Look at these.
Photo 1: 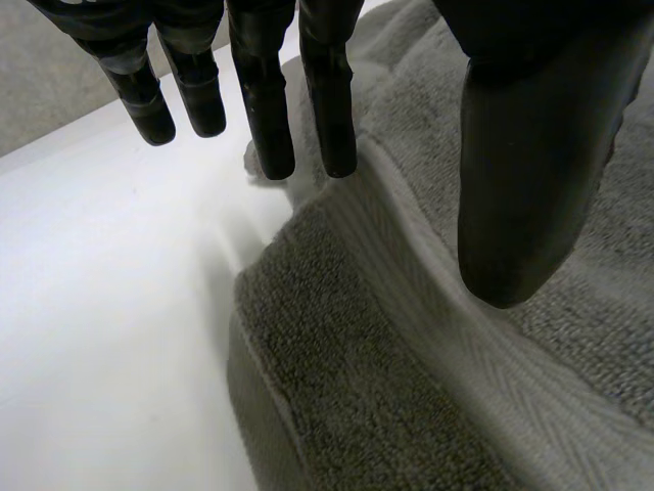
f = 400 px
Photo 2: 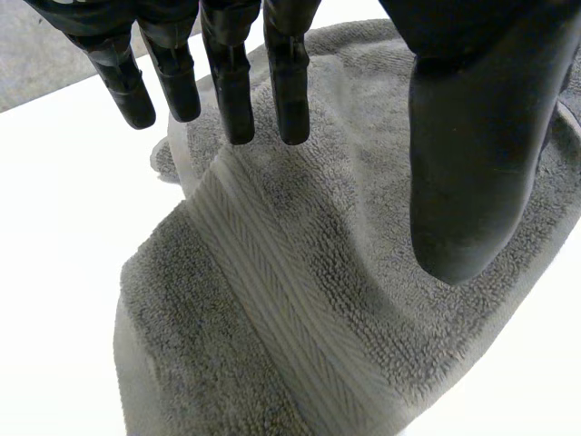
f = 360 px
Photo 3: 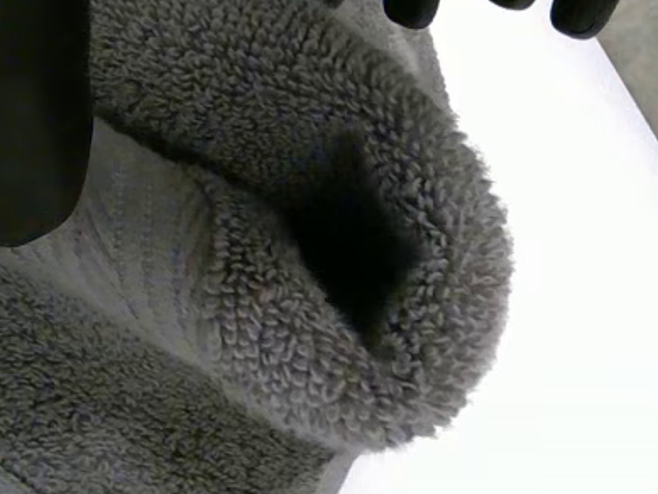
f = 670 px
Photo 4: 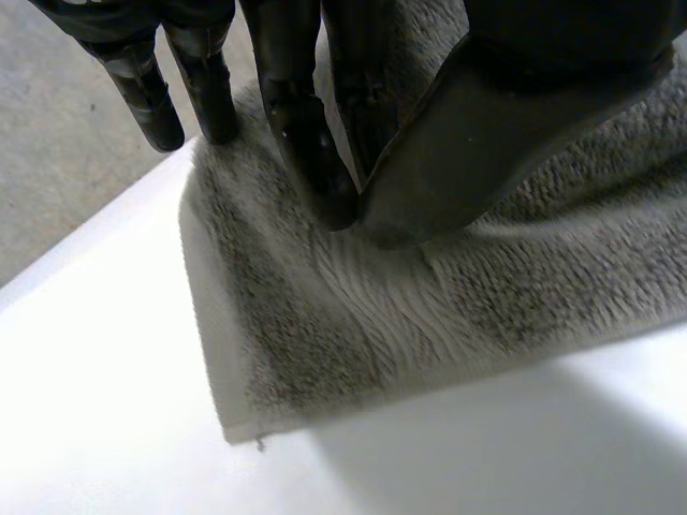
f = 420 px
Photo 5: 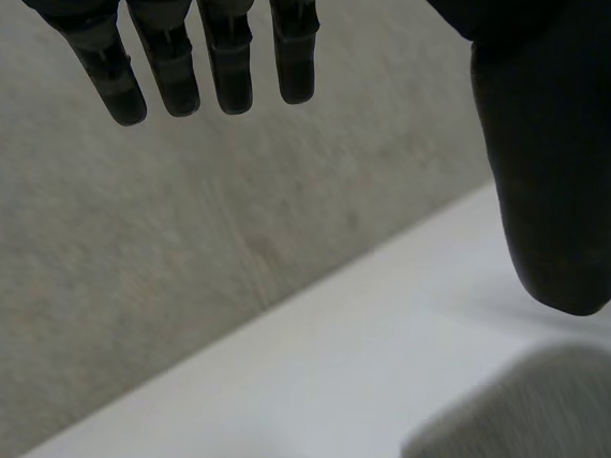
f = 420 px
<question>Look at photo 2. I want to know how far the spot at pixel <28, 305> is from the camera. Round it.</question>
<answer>23 cm.</answer>
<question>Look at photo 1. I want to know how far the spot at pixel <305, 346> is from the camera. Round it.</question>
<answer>16 cm.</answer>
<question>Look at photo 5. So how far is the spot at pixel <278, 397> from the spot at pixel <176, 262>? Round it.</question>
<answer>28 cm.</answer>
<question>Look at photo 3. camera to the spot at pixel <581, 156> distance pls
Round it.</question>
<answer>45 cm.</answer>
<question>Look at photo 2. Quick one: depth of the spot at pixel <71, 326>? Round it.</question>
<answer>21 cm.</answer>
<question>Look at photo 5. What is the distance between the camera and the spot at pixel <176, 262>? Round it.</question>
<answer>64 cm.</answer>
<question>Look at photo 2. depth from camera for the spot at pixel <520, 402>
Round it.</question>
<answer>17 cm.</answer>
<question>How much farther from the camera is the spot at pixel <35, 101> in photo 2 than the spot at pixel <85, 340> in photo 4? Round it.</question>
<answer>31 cm.</answer>
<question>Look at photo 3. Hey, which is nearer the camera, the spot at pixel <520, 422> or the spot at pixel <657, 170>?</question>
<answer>The spot at pixel <520, 422>.</answer>
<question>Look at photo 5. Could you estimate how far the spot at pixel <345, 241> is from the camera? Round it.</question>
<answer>77 cm.</answer>
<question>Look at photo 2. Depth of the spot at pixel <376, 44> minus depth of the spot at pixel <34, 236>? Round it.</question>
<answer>6 cm.</answer>
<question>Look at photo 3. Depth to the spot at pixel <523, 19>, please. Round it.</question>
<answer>50 cm.</answer>
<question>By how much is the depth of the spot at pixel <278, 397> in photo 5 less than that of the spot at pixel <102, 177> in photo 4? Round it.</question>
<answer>10 cm.</answer>
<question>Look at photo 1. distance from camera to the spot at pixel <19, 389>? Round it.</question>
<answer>21 cm.</answer>
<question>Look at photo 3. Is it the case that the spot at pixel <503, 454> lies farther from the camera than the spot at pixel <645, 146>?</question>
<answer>No.</answer>
